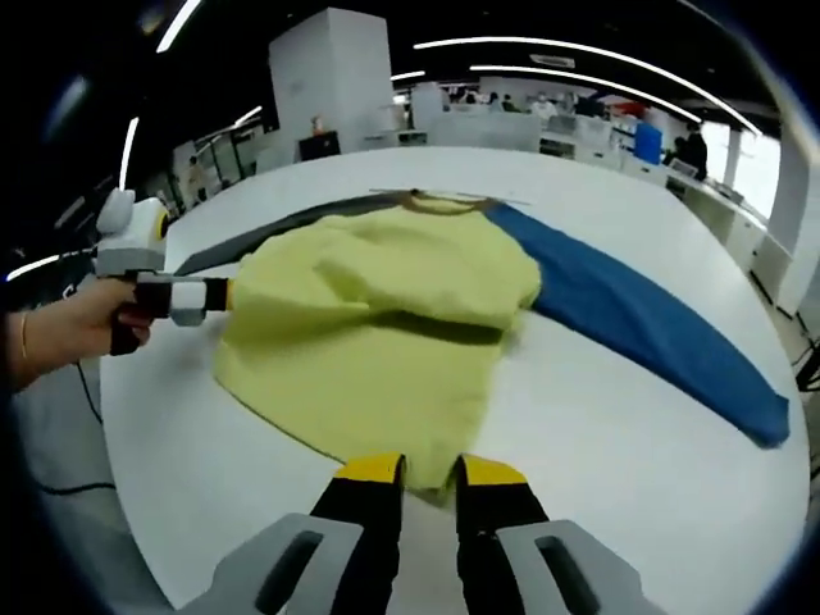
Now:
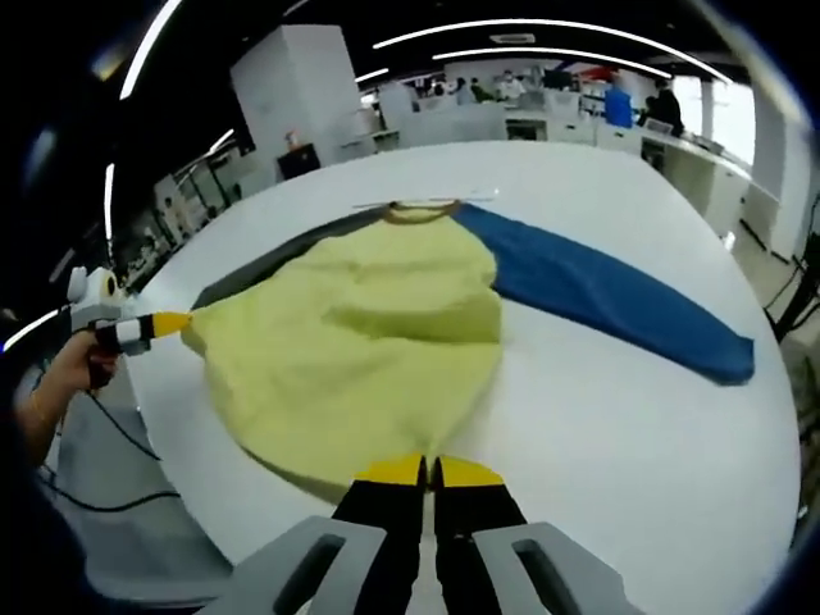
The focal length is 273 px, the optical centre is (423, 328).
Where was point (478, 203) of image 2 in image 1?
[514, 204]
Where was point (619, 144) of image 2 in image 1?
[646, 178]
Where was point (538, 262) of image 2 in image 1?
[585, 278]
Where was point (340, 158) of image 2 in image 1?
[363, 147]
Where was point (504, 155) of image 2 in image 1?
[535, 167]
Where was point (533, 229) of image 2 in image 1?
[576, 242]
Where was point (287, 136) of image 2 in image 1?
[313, 120]
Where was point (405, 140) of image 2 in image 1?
[433, 141]
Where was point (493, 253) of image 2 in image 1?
[534, 259]
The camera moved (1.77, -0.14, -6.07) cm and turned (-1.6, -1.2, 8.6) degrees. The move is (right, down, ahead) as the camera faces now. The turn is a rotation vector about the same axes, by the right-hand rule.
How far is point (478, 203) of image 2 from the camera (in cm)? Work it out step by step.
Same point in image 1: (514, 204)
Lens distortion: too large to triangulate
Depth ~ 40.2 cm
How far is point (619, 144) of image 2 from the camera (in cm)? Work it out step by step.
Same point in image 1: (646, 178)
Lens distortion: too large to triangulate
Depth ~ 132.4 cm
